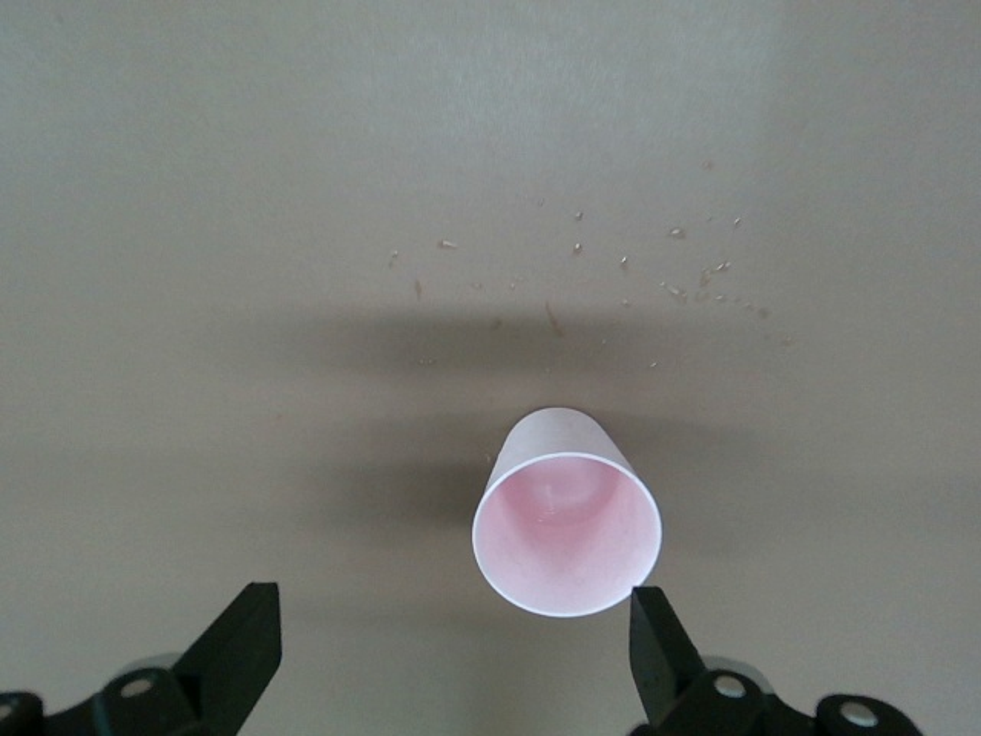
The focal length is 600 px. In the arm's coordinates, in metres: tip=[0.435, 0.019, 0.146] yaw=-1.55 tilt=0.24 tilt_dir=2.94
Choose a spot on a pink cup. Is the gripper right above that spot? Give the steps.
Pink cup: pixel (549, 566)
Where the gripper would land: (490, 400)
Offset right in the image ≈ 0.029 m
Offset up in the image ≈ -0.062 m
Image right, in the arm's axes = (cos(yaw), sin(yaw)) = (cos(-1.55), sin(-1.55)) = (0.021, -1.000)
Image up, in the arm's axes = (-sin(yaw), cos(yaw)) = (1.000, 0.021)
Move = offset right × image right + offset up × image up = 0.029 × (0.021, -1.000) + (-0.062) × (1.000, 0.021) = (-0.061, -0.030) m
Goal = tip + move = (0.435, 0.019) + (-0.061, -0.030) = (0.374, -0.011) m
Distance to move = √((-0.061)² + (-0.030)²) = 0.068 m
Lined up (within 0.02 m)? 0.068 ≥ 0.02, so no
